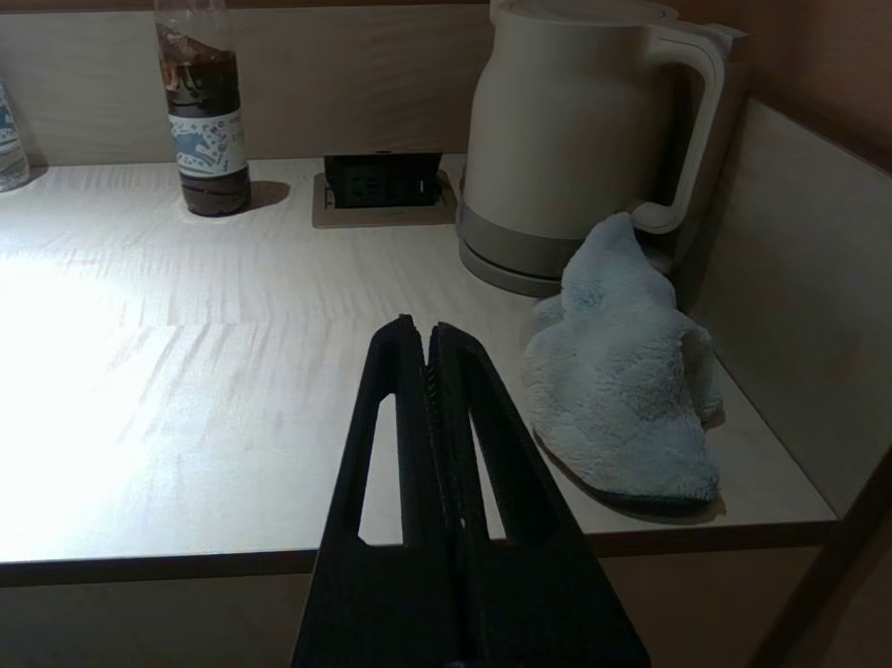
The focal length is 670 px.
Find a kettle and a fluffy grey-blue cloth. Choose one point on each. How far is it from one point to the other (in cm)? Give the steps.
Kettle: at (574, 88), depth ≈ 41.3 cm
Fluffy grey-blue cloth: at (625, 402), depth ≈ 33.9 cm
Gap in the image plane ≈ 19.3 cm
Depth gap = 41.3 - 33.9 = 7.4 cm
Distance = √(gap in the image plane² + depth gap²) = √(19.3² + 7.4²) = 20.7 cm
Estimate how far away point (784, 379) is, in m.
0.37
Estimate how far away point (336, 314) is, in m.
0.48
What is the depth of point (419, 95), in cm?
68.7
